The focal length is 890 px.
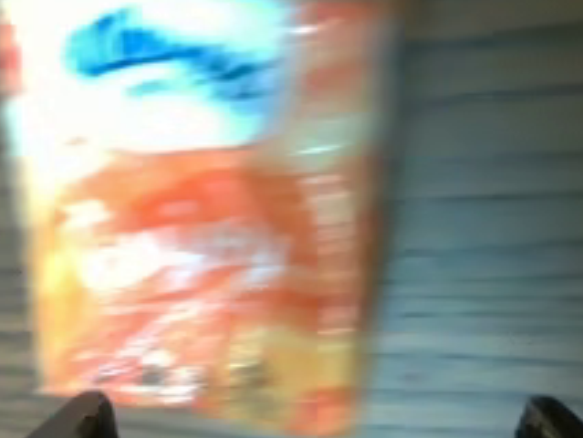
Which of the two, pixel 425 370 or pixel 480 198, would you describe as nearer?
pixel 480 198

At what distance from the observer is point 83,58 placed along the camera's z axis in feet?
0.37

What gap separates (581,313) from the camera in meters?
0.15

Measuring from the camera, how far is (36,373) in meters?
0.19

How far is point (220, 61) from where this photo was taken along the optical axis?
0.11 metres

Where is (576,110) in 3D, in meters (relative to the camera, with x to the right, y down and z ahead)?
(0.044, -0.017, 0.135)

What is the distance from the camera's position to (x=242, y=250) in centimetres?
12.2

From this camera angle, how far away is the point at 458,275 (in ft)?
0.51

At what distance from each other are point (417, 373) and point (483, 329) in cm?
1.6

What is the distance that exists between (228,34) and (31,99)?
1.17 inches

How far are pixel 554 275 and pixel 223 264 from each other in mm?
60

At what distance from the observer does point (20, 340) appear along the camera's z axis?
18.6cm

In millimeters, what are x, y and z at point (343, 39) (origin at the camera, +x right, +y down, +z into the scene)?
(7, -22, 108)

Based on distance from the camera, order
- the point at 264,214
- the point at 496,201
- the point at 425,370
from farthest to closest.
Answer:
the point at 425,370 → the point at 496,201 → the point at 264,214

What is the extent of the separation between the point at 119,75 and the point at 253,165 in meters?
0.02

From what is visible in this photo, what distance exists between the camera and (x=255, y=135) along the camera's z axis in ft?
0.37

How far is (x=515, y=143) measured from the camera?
0.459ft

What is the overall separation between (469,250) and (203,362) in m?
0.05

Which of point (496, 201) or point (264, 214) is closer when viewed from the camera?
point (264, 214)

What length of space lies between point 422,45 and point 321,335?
4.6 cm

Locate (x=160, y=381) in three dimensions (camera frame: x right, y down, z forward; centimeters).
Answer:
(-1.9, 2.4, 13.6)

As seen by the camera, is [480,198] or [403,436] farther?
[403,436]

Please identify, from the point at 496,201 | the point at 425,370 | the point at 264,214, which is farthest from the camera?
the point at 425,370
